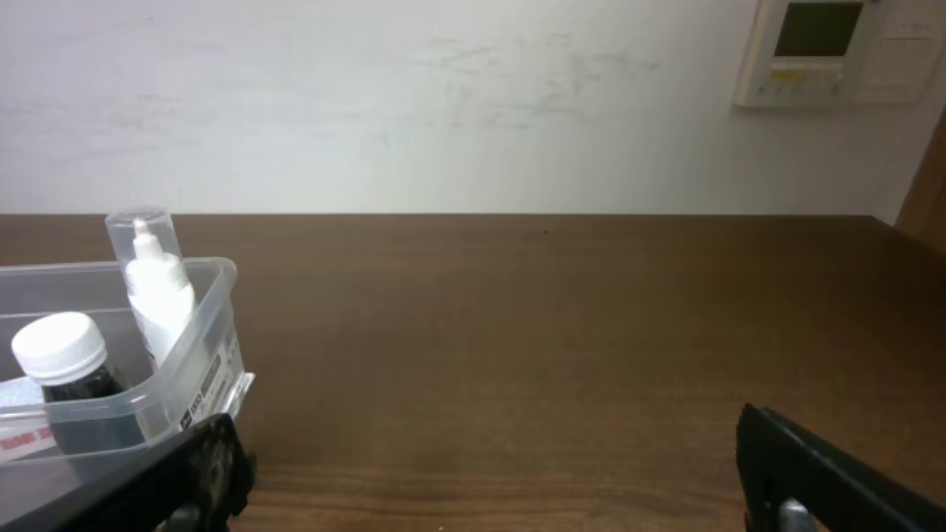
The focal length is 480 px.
- how far is the hand from the white cap located at (61, 353) at the finger tips
- 21.7 centimetres
- Tell me whether the jaws would still fall short of the container located at (50, 288) once pushed 30 centimetres along their axis. True or false?
- false
- How far left or right should I steer the arm to line up with the container located at (50, 288)?
- left 26.7 centimetres
